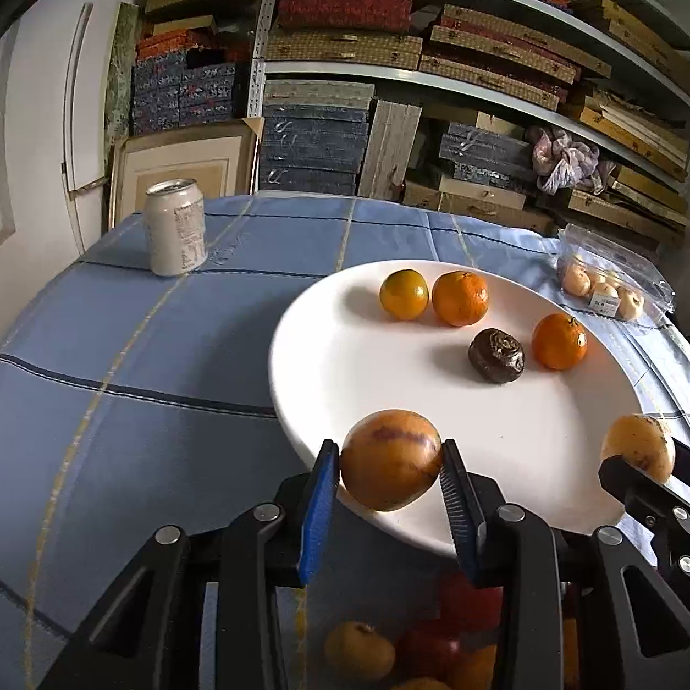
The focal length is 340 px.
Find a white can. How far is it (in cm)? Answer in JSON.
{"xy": [175, 203], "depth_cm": 23.4}
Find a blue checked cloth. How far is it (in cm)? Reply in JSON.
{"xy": [120, 414], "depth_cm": 16.3}
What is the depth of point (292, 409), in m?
0.156
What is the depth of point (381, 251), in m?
0.377
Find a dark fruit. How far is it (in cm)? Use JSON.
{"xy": [496, 354], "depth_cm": 22.3}
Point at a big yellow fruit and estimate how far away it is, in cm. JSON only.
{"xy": [392, 451], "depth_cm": 10.7}
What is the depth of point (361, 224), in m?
0.425
